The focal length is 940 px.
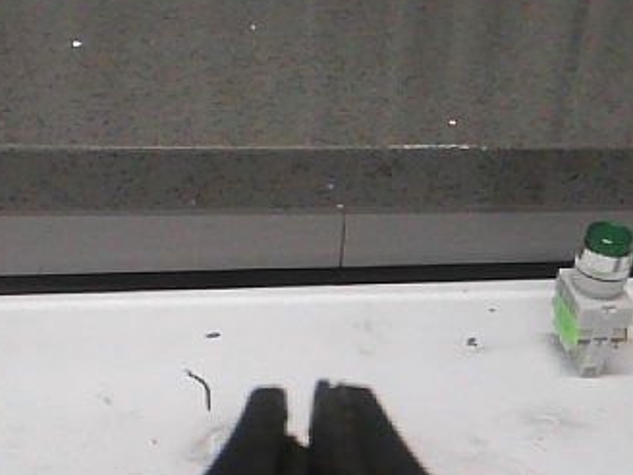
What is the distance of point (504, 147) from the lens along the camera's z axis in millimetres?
532

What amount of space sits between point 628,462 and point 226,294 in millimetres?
240

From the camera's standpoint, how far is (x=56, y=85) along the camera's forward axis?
57.3 cm

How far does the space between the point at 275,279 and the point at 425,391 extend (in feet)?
0.434

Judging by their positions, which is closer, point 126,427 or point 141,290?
point 126,427

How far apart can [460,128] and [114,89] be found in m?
0.209

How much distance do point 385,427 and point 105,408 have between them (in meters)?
0.389

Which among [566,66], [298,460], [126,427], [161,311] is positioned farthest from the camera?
[566,66]

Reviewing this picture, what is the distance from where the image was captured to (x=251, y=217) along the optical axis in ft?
1.802

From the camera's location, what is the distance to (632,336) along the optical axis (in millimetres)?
544

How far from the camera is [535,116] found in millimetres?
568

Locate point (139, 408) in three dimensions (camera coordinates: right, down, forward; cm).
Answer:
(-8.8, 8.6, 47.4)

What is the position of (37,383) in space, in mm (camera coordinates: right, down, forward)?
(-143, 75, 487)

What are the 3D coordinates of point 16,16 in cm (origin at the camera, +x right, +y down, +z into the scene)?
(-21.3, -15.7, 67.4)

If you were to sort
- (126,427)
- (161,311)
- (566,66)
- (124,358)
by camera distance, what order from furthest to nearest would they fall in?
(566,66), (161,311), (124,358), (126,427)

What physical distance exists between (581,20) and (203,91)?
320mm

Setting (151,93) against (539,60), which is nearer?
(151,93)

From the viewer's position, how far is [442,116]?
0.562 metres

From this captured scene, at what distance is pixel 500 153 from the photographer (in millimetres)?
533

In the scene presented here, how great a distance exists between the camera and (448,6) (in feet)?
2.426

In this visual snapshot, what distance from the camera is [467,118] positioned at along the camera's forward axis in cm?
56.1

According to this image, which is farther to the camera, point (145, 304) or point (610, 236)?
point (145, 304)

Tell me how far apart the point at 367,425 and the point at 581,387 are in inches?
16.69
